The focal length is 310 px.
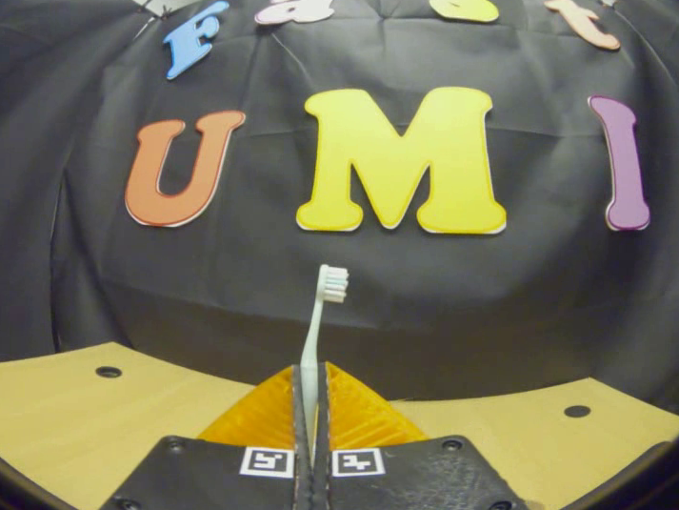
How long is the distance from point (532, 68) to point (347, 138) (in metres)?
0.495

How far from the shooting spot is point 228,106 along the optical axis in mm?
617

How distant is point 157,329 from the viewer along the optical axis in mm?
573

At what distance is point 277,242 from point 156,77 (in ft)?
2.592

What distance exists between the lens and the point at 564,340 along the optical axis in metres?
0.440

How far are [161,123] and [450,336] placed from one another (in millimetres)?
885

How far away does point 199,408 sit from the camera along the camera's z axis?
0.424 metres

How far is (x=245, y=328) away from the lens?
529mm

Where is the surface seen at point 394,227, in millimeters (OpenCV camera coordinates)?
(95, -52, 512)

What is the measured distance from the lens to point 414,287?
490mm

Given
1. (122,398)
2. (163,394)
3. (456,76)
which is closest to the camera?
(122,398)

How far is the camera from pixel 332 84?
56.1cm

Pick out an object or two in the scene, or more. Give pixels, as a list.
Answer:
- brush (314, 336)

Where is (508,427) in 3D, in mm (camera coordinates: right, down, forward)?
(286, 332, 372)

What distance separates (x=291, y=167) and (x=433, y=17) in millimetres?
605

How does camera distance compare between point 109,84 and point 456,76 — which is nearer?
point 456,76

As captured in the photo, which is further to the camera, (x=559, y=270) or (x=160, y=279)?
(x=160, y=279)

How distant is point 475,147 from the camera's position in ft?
1.583
